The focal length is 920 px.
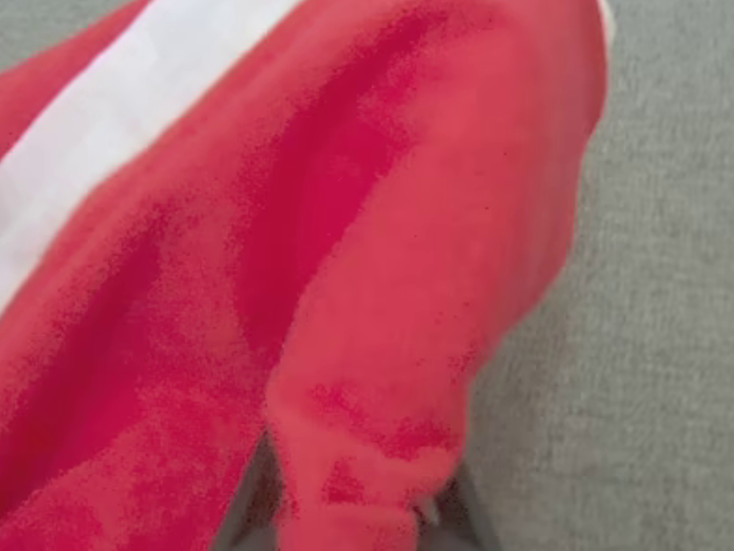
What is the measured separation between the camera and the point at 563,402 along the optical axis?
0.526 ft

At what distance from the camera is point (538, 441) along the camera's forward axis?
0.156 meters

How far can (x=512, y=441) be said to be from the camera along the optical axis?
0.156m

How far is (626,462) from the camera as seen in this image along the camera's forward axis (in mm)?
150

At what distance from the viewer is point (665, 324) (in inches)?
6.67

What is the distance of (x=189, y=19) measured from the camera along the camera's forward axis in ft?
0.463

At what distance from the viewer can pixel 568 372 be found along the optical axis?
164 millimetres

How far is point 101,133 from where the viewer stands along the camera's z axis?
139 mm
